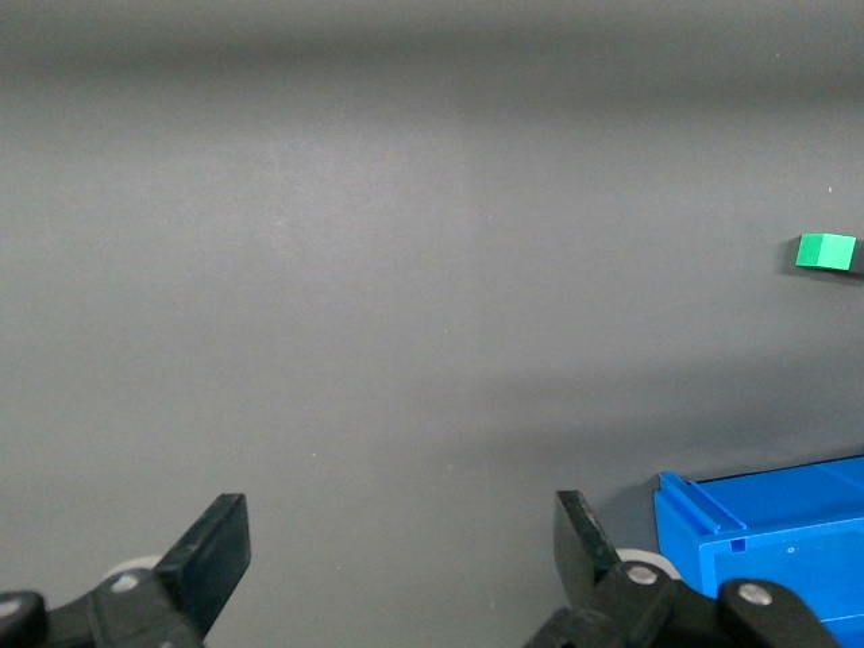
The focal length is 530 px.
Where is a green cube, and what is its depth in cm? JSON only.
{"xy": [825, 251], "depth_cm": 55.2}
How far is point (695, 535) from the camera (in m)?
0.49
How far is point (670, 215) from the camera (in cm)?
57.6
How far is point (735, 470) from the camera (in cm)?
61.6
